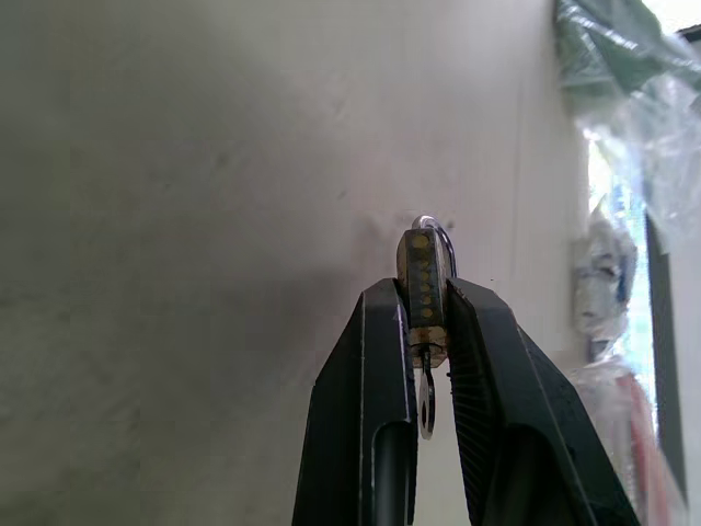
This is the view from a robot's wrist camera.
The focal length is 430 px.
| Euclidean distance the small brass padlock at (424, 287) to the spot at (303, 204) (meters) | 0.033 |
| depth to the small brass padlock at (424, 287) (meters) | 0.090 |
| lens-to-spot at (303, 204) distance (meters) | 0.100 |
